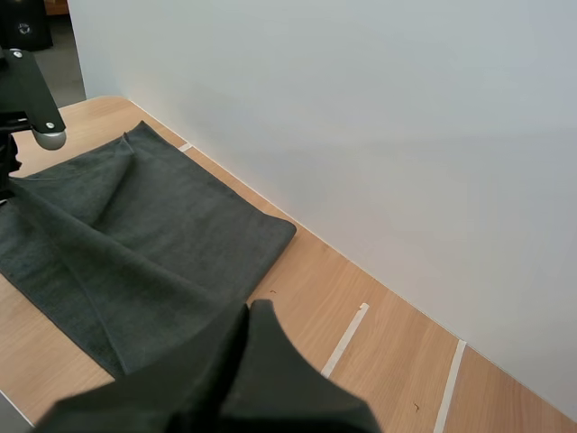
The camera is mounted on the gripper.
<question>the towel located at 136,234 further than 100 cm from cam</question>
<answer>no</answer>
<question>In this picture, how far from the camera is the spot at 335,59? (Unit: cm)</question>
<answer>The camera is 44.3 cm from the spot at 335,59.</answer>
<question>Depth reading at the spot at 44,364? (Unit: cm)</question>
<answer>Roughly 38.5 cm.</answer>
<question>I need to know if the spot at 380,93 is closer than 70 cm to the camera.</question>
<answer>yes</answer>
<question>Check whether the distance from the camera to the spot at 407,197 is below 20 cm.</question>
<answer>no</answer>
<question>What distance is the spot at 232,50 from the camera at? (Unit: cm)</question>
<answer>Roughly 52.5 cm from the viewpoint.</answer>
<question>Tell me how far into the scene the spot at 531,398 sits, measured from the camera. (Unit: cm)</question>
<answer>Depth: 53.7 cm.</answer>
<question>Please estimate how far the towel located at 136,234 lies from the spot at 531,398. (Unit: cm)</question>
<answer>Around 65.4 cm.</answer>
